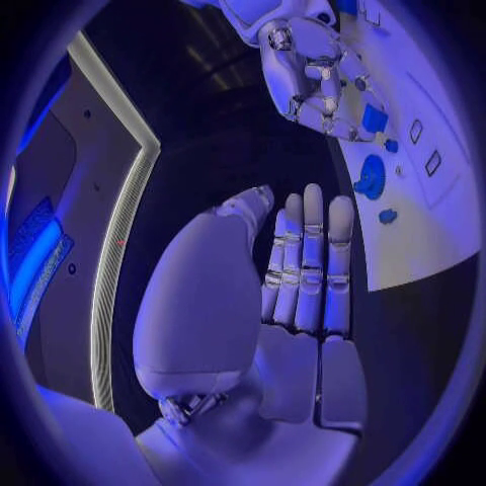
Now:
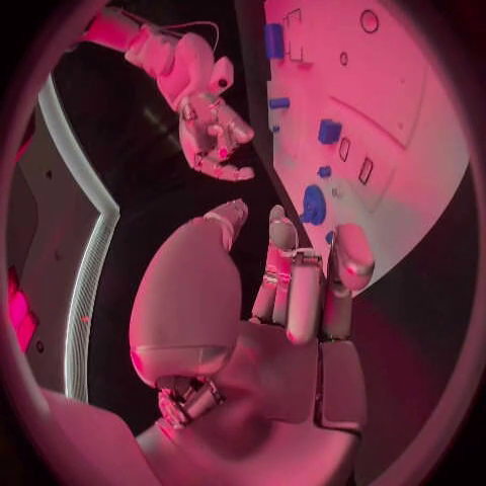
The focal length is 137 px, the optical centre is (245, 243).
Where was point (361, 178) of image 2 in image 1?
[428, 169]
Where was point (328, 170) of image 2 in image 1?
[395, 146]
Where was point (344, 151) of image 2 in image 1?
[415, 133]
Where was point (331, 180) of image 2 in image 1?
[397, 157]
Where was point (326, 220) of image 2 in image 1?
[382, 196]
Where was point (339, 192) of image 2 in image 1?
[403, 173]
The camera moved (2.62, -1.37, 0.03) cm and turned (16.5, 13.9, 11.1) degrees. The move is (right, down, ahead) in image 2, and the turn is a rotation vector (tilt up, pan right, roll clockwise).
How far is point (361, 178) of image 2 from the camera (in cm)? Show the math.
Match in image 1: (428, 169)
Lens distortion: too large to triangulate
Estimated depth ~ 11.0 cm
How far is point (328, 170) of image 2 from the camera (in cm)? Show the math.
Match in image 1: (395, 146)
Lens distortion: too large to triangulate
Estimated depth ~ 16.8 cm
